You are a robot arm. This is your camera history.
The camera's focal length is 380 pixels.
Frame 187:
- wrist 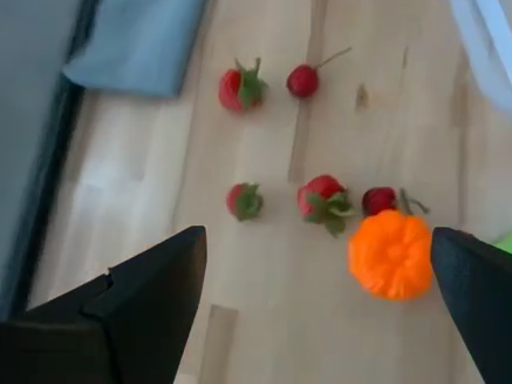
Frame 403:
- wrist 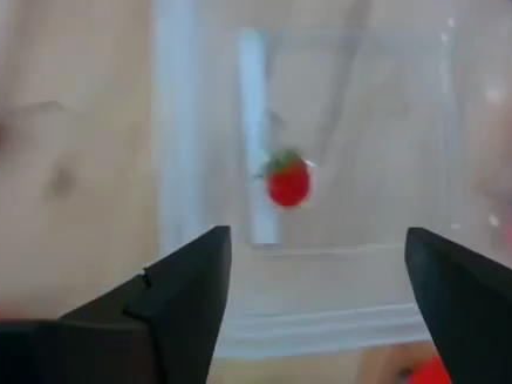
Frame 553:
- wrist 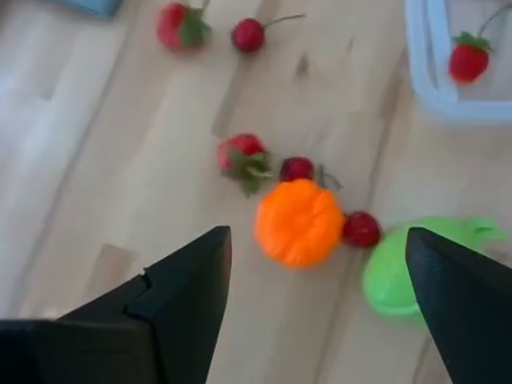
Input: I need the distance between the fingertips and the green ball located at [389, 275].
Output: roughly 0.115 metres
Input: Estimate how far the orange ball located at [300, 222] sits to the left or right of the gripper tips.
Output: left: 0.002 metres
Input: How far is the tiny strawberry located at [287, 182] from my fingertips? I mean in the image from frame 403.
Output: roughly 0.077 metres
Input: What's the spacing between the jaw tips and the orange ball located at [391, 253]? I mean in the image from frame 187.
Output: roughly 0.116 metres
